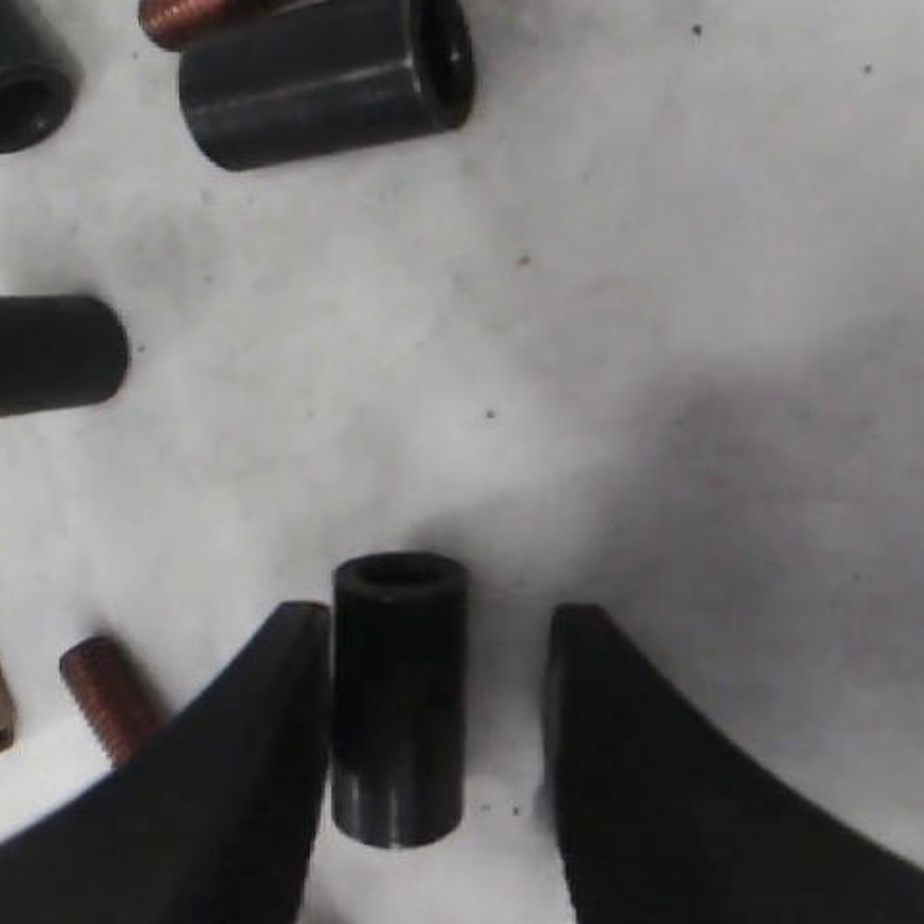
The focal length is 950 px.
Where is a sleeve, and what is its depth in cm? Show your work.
Pixel: (401, 703)
Endpoints: (395, 848), (401, 553)
Apparent size = √((401 − 395)² + (848 − 553)²) = 295 px
True size ≈ 3.6 cm
Distance = focal length × true size / apparent size = 950 × 3.6 / 295 = 11.6 cm
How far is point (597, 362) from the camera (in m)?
0.118
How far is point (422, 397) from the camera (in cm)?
12.8
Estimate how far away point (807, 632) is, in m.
0.112
